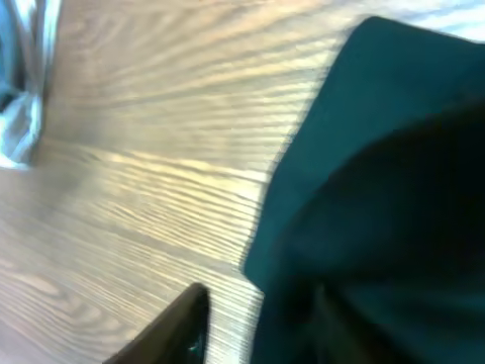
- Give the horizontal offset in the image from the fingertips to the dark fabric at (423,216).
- About 3.3 in to the right, I think.
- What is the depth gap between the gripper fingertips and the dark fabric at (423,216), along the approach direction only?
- 2.9 in from the fingertips.
